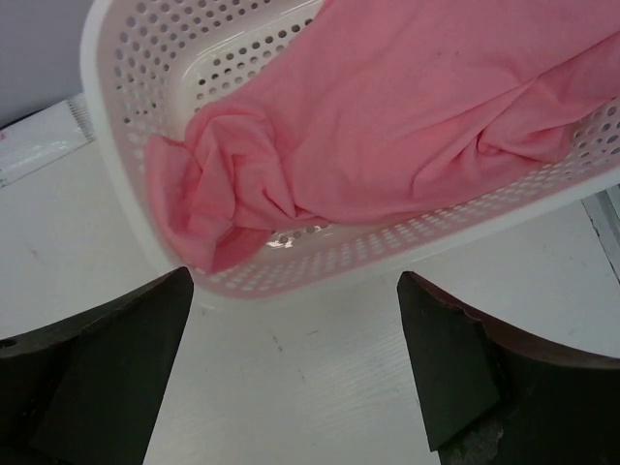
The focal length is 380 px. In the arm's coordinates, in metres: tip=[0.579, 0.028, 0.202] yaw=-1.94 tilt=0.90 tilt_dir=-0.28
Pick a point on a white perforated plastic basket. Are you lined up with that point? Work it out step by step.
White perforated plastic basket: pixel (160, 58)
Where the gripper would land if lowered vertically: (320, 263)
Error right in the picture ≈ -0.128 m
Error up in the picture ≈ 0.157 m
Picture right, in the arm's axes = (cos(yaw), sin(yaw)) = (cos(-1.94), sin(-1.94)) = (-0.361, -0.933)
Picture up, in the arm's axes = (-sin(yaw), cos(yaw)) = (0.933, -0.361)
Move = error right · picture right + error up · picture up = -0.128 · (-0.361, -0.933) + 0.157 · (0.933, -0.361) = (0.193, 0.063) m
Goal = tip + move = (0.579, 0.028) + (0.193, 0.063) = (0.772, 0.091) m
Length of the move = √(0.193² + 0.063²) = 0.203 m
Lined up (within 0.02 m)? 0.203 ≥ 0.02, so no
